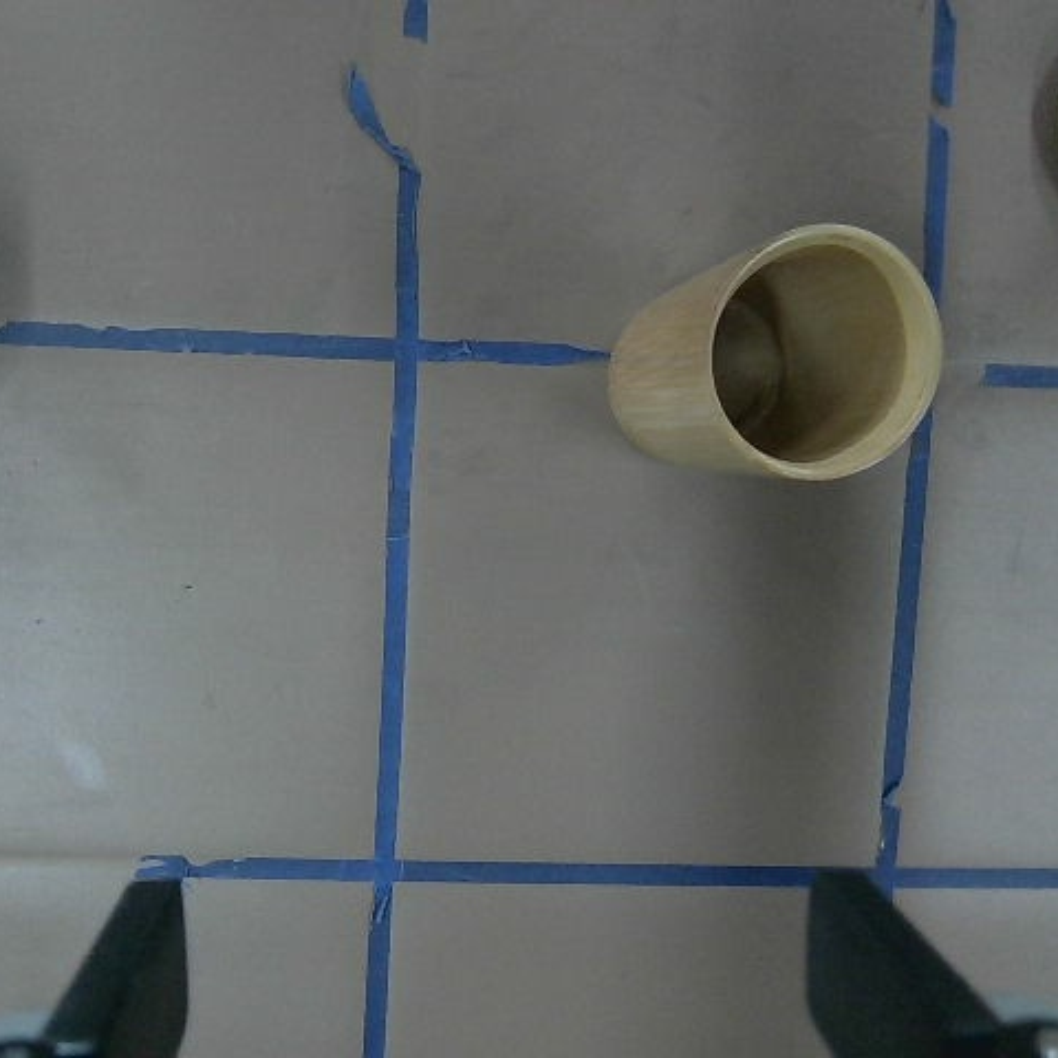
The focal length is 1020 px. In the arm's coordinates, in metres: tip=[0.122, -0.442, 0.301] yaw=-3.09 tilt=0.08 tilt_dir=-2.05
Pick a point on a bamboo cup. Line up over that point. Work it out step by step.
Bamboo cup: at (790, 362)
Spot straight below the gripper: (415, 643)
Error right in the image ≈ 0.165 m
Error up in the image ≈ 0.123 m
Image right, in the arm's axes = (cos(yaw), sin(yaw)) = (cos(-3.09), sin(-3.09)) = (-0.999, -0.052)
Image up, in the arm's axes = (-sin(yaw), cos(yaw)) = (0.052, -0.999)
Move = error right × image right + error up × image up = 0.165 × (-0.999, -0.052) + 0.123 × (0.052, -0.999) = (-0.158, -0.131) m
Goal = tip + move = (0.122, -0.442) + (-0.158, -0.131) = (-0.036, -0.573) m
Length of the move = √((-0.158)² + (-0.131)²) = 0.205 m
Lined up to begin with (within 0.02 m)? 0.205 ≥ 0.02, so no
